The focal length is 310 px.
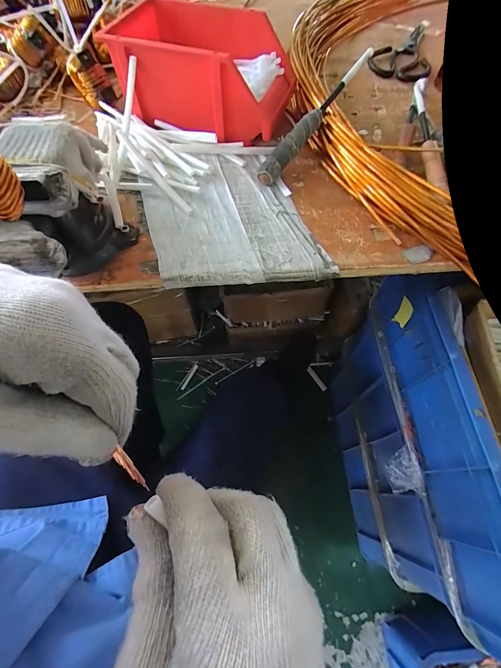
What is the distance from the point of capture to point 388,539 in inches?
28.00

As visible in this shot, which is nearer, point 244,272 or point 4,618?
point 4,618

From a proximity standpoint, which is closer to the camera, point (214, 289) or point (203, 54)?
point (203, 54)

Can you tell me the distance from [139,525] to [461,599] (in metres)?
0.545

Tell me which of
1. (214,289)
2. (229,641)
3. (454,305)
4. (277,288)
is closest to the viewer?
(229,641)

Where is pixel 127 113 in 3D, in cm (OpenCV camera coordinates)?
(-18.8, -33.6, 47.3)

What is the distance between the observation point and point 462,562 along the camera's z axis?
0.449 meters

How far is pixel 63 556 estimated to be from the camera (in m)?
0.315

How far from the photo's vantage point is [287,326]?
41.10 inches

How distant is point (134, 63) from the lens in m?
0.440

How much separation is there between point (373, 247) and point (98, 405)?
1.227 ft

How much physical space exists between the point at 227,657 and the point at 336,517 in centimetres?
100.8

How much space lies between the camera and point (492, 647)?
1.347 ft

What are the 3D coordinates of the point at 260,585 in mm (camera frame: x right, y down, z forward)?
(4, 109, 134)

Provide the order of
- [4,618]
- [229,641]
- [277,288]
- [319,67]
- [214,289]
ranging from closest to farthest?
[229,641], [4,618], [319,67], [277,288], [214,289]

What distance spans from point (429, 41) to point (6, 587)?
1.090 metres

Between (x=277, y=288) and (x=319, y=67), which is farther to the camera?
(x=277, y=288)

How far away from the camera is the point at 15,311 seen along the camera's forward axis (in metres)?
0.126

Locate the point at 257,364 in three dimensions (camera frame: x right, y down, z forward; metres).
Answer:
(0.025, 0.110, 1.110)

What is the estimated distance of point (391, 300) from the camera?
0.626 meters

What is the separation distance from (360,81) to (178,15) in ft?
1.118

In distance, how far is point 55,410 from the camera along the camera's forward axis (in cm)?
14.4
